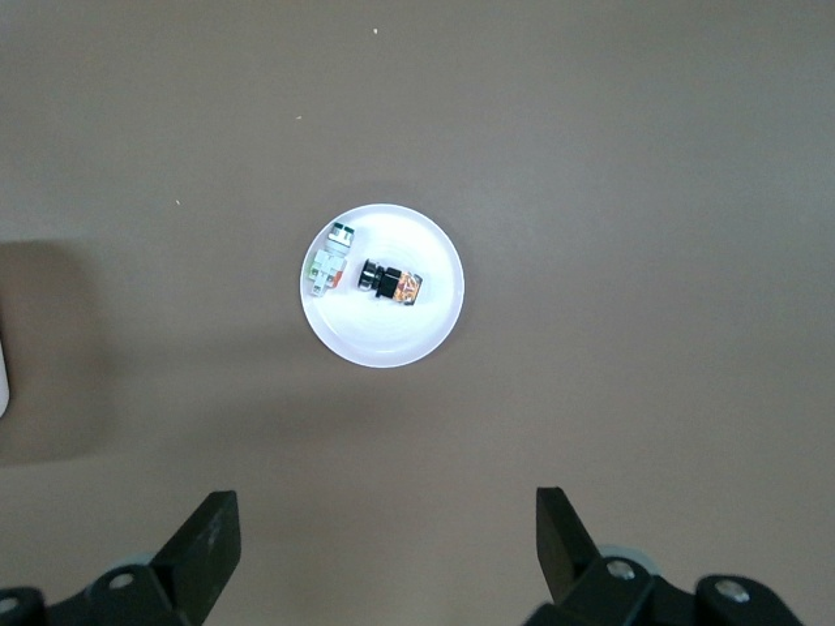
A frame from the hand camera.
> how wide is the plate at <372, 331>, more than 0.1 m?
Yes
